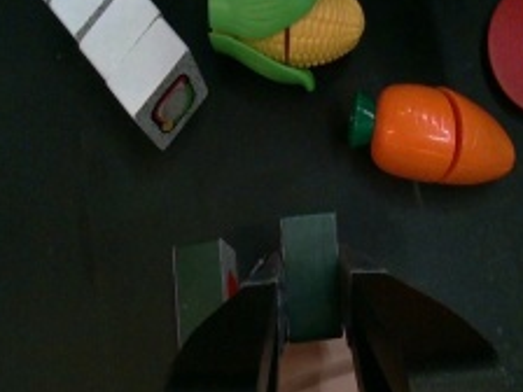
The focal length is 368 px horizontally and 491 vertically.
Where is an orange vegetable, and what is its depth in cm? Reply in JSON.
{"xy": [437, 131], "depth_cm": 17.1}
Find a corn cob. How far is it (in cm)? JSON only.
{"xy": [285, 15], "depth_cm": 17.3}
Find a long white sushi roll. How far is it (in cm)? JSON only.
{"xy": [115, 31], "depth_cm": 17.0}
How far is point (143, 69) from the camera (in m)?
0.166
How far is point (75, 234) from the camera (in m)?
0.196
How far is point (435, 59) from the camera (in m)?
0.207
